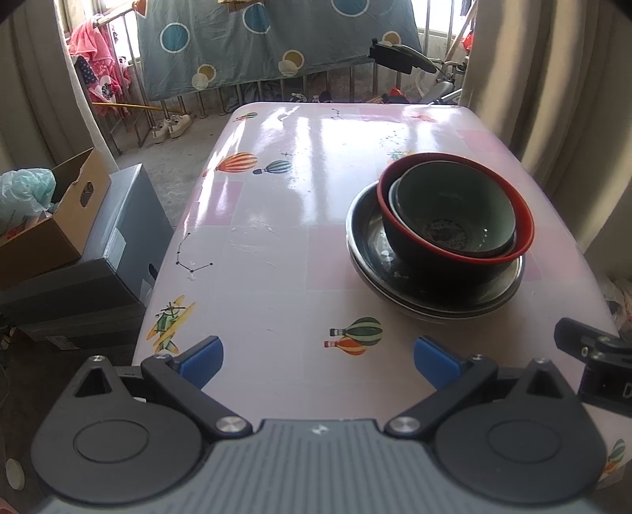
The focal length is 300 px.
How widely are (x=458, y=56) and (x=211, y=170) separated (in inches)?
62.44

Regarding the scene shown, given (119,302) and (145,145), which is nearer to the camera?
(119,302)

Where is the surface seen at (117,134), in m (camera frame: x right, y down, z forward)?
(-1.585, -1.060, 1.759)

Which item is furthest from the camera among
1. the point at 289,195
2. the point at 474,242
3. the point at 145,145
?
the point at 145,145

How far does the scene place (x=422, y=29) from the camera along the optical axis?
47.77 inches

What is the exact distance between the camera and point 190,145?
1540 mm

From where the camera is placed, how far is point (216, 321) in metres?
0.286

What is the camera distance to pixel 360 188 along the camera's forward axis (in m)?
0.404

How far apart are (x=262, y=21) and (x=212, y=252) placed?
5.725 feet

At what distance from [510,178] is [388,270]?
334mm

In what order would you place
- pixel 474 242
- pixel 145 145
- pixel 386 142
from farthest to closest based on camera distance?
pixel 145 145
pixel 386 142
pixel 474 242

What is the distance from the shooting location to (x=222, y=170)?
1.483ft

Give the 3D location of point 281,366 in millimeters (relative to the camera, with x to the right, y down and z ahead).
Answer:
(-32, 88, 254)

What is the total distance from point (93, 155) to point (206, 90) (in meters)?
1.548

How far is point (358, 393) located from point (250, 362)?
0.102 m

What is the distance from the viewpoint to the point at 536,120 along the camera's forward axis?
0.532 metres

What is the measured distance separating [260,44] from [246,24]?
0.570 feet

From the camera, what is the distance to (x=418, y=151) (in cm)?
46.4

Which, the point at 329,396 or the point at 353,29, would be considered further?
the point at 353,29

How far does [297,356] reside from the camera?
26.0 cm

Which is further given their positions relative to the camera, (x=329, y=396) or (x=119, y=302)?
(x=119, y=302)

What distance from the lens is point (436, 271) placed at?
25.1 centimetres

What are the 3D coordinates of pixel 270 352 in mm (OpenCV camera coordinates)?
(-43, 78, 263)
